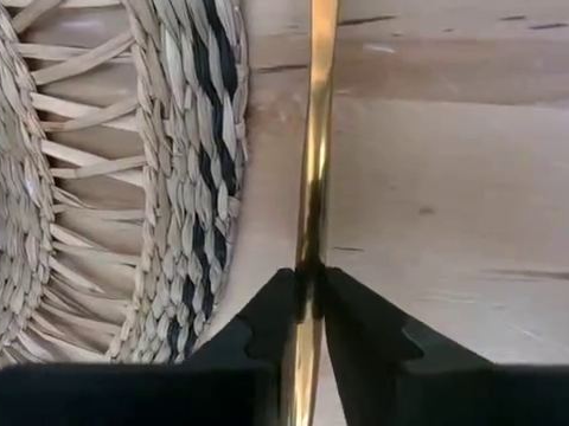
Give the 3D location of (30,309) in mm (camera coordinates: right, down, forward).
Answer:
(-100, 38, 146)

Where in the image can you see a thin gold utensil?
(317, 130)

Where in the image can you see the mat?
[173,178]

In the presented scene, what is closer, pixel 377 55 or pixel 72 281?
pixel 377 55

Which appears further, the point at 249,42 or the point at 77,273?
the point at 77,273

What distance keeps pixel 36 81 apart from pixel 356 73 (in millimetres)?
92

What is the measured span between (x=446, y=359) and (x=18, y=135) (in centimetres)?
13.1

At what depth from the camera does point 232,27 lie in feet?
0.320

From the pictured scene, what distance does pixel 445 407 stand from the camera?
0.153ft

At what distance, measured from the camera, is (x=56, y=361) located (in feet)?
0.506

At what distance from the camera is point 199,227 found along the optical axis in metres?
0.120

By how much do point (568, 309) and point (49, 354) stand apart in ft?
0.621

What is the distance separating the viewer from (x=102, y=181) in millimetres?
119

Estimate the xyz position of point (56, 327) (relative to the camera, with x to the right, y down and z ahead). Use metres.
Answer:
(-0.091, 0.045, 0.147)

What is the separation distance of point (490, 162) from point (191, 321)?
107 mm

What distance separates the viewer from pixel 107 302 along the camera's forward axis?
13.8 centimetres

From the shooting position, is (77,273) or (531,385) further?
(77,273)

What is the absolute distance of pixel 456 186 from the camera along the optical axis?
0.108 metres

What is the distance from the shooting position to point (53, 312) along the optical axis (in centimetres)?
14.5
